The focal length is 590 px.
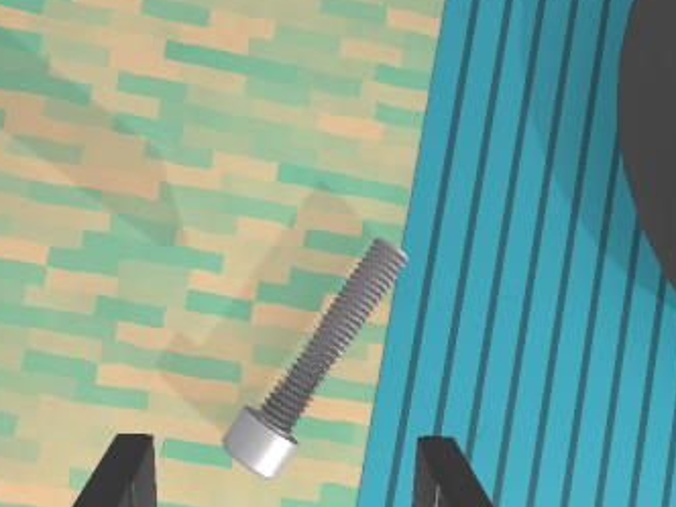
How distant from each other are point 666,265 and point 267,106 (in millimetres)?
166

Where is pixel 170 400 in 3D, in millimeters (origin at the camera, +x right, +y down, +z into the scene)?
(-65, 57, 222)

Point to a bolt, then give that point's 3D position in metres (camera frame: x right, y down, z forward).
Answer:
[273,422], at (-0.024, 0.061, 0.210)

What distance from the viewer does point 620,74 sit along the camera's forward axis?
239 millimetres

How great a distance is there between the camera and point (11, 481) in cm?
20.9

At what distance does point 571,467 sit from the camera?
24.4 centimetres

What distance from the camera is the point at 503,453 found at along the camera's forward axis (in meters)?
0.240

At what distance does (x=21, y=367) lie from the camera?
0.703 ft

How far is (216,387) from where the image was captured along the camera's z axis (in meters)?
0.225

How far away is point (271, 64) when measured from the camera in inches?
9.57

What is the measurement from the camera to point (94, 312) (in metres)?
0.221

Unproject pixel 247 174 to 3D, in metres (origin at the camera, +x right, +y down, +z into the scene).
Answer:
(-0.037, -0.031, 0.237)
